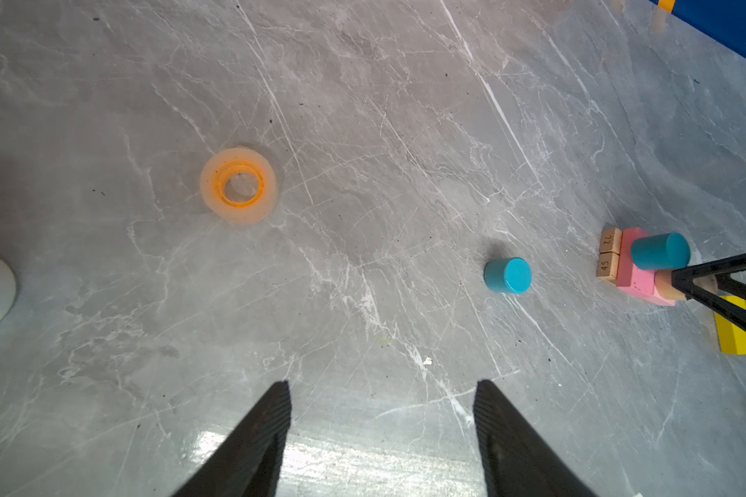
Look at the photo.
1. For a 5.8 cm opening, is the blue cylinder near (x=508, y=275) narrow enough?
Yes
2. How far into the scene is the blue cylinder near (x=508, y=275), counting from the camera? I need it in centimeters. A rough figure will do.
25 cm
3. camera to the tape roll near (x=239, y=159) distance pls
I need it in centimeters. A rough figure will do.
22 cm
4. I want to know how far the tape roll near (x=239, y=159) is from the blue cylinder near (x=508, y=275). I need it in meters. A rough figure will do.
0.23 m
